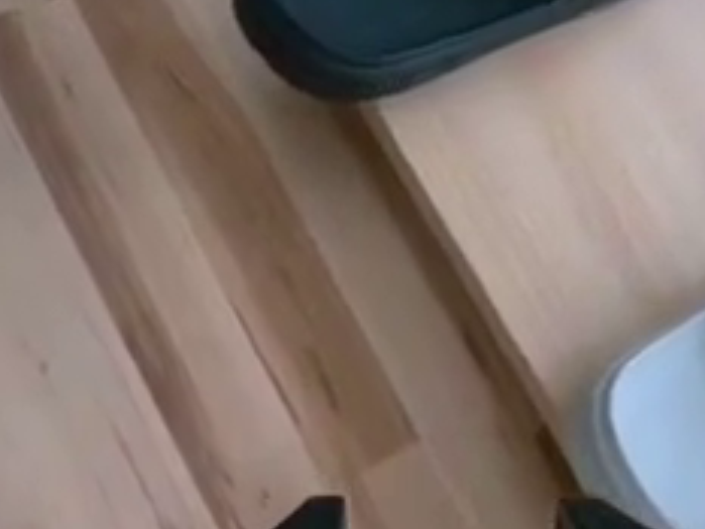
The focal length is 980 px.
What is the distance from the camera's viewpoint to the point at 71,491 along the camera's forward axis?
347 millimetres

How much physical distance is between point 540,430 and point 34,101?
0.244 metres

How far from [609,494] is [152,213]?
0.673 ft

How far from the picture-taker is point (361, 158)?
42.8 centimetres

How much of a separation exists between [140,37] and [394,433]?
197mm

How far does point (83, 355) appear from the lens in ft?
1.202

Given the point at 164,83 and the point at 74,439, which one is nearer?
the point at 74,439

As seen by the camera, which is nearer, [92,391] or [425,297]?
[92,391]

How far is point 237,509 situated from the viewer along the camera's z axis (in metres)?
0.359

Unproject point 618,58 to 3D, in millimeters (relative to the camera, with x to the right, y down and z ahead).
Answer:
(114, -87, 427)

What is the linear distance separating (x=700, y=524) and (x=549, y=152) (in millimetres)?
160

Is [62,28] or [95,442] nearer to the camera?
[95,442]

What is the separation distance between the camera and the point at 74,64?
41.0 centimetres

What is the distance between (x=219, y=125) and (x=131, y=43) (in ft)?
0.165

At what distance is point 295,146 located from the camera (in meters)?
0.423

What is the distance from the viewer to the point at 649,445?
12.88 inches

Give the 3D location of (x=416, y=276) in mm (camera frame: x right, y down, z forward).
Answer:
(27, 6, 414)

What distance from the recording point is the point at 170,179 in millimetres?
402

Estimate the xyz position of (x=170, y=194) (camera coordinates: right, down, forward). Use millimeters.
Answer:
(-73, -27, 400)

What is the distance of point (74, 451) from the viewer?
1.156 ft

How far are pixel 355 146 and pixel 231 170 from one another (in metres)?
0.056
